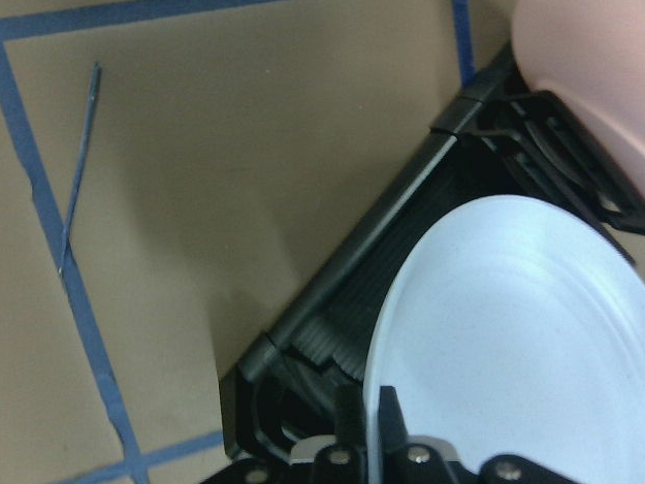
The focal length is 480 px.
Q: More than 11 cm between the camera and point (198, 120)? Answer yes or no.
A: Yes.
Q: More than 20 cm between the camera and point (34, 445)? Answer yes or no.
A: Yes.
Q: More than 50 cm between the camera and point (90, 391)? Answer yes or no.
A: No.
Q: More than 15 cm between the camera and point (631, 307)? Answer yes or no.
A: Yes.
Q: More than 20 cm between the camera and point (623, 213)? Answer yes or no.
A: Yes.
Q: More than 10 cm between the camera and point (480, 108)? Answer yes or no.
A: Yes.
